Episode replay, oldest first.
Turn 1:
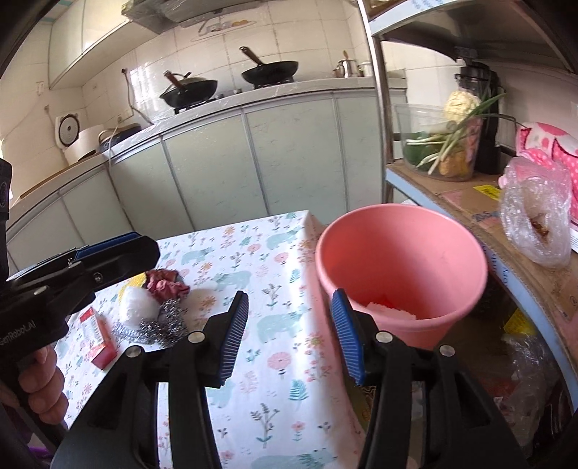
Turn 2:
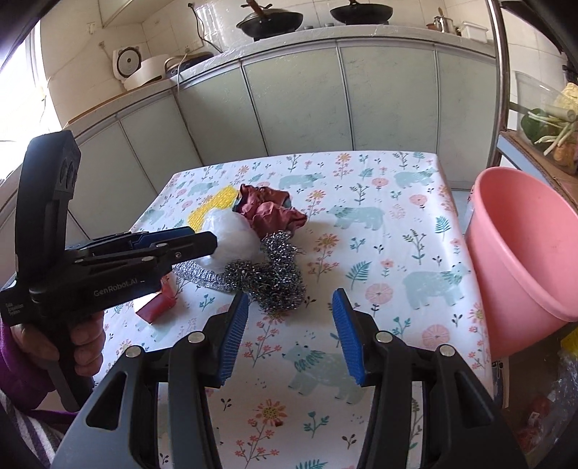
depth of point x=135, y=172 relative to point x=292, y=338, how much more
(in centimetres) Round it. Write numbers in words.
Fifty-three centimetres
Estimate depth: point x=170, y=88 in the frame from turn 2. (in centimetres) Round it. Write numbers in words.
Seventy-seven centimetres
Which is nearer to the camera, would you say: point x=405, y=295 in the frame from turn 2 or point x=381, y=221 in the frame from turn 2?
Point x=405, y=295 in the frame from turn 2
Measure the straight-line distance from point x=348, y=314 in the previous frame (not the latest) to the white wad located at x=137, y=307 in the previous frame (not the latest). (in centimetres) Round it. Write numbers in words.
Twenty-five centimetres
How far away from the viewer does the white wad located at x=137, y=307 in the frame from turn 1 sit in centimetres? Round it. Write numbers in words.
Twenty-two centimetres
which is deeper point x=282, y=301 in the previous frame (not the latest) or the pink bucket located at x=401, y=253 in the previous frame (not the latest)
The pink bucket located at x=401, y=253 in the previous frame (not the latest)
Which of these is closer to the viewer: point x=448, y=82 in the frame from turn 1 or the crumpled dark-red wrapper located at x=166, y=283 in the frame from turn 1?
The crumpled dark-red wrapper located at x=166, y=283 in the frame from turn 1
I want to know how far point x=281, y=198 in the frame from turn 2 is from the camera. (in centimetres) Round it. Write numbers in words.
Twenty-two centimetres
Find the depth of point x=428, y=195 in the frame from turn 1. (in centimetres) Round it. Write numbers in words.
Thirty-six centimetres
